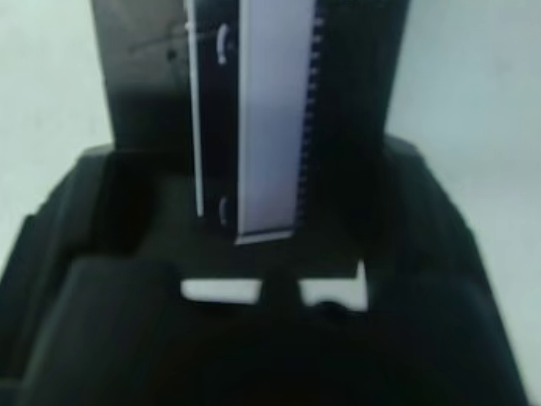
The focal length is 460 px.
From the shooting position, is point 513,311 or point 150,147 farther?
point 513,311

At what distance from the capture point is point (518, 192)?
15.9cm

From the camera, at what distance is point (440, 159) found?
15.1 cm

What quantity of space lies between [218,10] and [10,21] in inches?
3.04

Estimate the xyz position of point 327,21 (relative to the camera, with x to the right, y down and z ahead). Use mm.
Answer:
(10, -31, 78)

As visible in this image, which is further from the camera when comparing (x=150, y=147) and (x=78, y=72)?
(x=78, y=72)

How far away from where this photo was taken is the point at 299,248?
0.344ft

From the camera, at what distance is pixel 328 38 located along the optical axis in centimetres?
8.0

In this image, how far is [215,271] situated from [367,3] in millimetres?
65

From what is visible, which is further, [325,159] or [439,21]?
[439,21]

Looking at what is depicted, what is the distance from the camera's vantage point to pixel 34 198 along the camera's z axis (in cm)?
13.3

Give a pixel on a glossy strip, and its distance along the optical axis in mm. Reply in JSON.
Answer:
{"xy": [285, 10], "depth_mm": 76}

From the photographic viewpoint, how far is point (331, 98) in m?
0.086

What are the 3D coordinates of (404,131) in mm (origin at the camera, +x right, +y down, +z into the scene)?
(42, -23, 146)

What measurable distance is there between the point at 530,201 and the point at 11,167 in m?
0.167

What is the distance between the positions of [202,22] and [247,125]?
0.067ft

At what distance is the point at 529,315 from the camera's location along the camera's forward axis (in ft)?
0.570

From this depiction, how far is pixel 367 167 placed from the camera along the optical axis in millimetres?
96
